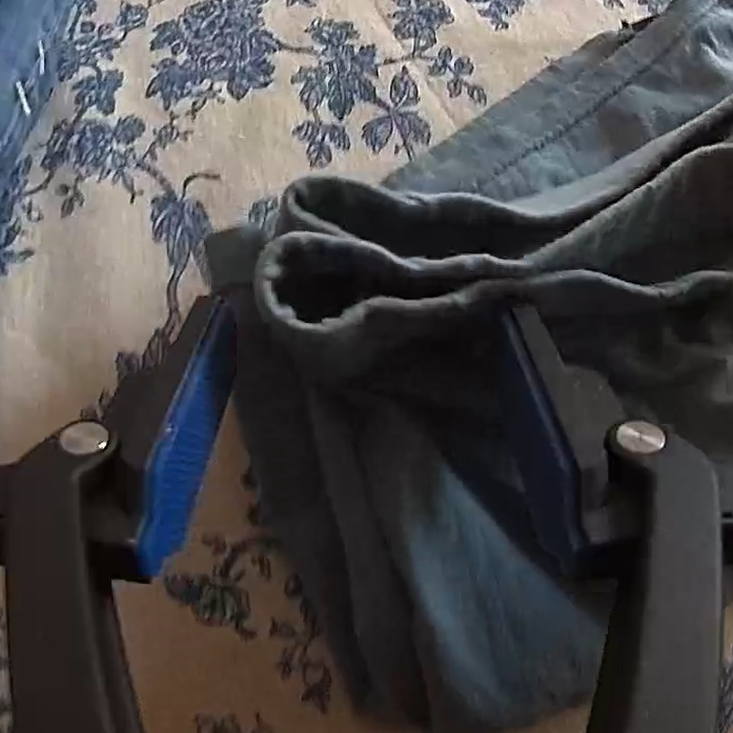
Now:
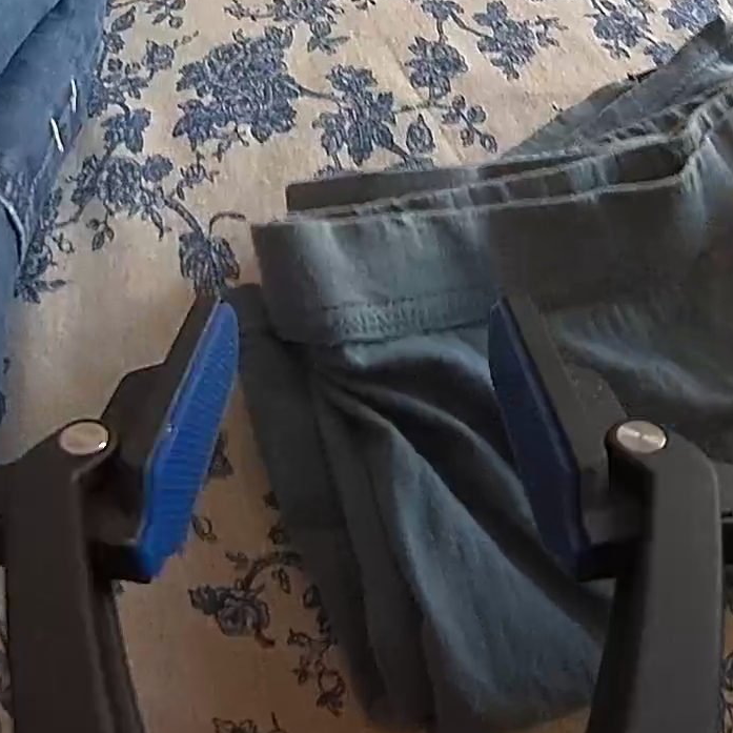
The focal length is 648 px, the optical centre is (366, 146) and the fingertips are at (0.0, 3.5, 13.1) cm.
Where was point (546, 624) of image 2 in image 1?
[554, 618]
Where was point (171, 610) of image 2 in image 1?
[148, 600]
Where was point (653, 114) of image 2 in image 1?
[653, 64]
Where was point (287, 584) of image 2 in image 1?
[268, 570]
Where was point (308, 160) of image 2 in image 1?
[287, 115]
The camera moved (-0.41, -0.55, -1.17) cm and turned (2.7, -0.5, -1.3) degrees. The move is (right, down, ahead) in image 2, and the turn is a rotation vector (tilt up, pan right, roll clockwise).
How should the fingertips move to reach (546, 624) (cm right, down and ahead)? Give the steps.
Same point in image 1: (554, 618)
Lens distortion: too large to triangulate
Depth by eye ≈ 10.0 cm
Right of the camera ≈ 3.6 cm
Down from the camera ≈ 9.6 cm
From the fingertips = (right, down, depth) - fingertips = (3.6, 9.6, 10.0) - (0.0, 3.5, 13.1) = (3.6, 6.1, -3.1) cm
If I closed now, would that point be between the fingertips? no
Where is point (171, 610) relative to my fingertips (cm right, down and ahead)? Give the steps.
Same point in image 1: (148, 600)
Lens distortion: too large to triangulate
Depth by eye ≈ 11.6 cm
Right of the camera ≈ -4.5 cm
Down from the camera ≈ 10.7 cm
From the fingertips = (right, down, depth) - fingertips = (-4.5, 10.7, 11.6) - (0.0, 3.5, 13.1) = (-4.5, 7.2, -1.5) cm
If I closed now, would that point be between the fingertips? no
